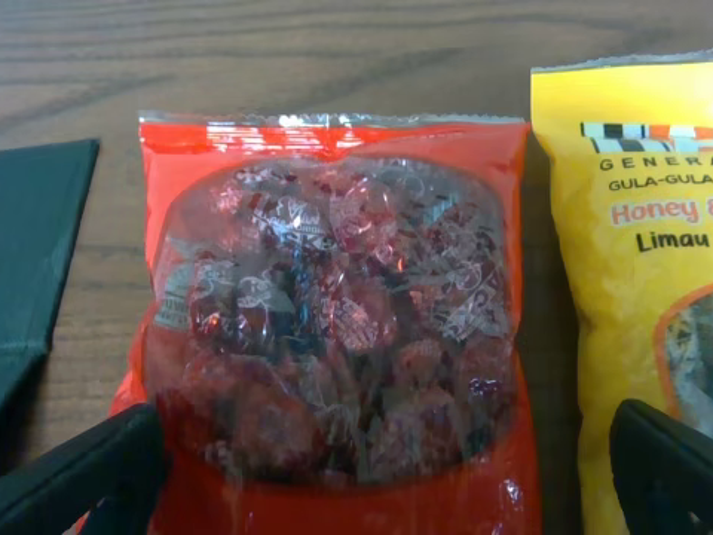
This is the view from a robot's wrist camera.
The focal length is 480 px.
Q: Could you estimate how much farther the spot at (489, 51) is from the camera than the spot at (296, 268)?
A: Approximately 6.4 cm
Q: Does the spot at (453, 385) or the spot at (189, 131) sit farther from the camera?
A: The spot at (189, 131)
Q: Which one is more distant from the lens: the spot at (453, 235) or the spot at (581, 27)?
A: The spot at (581, 27)
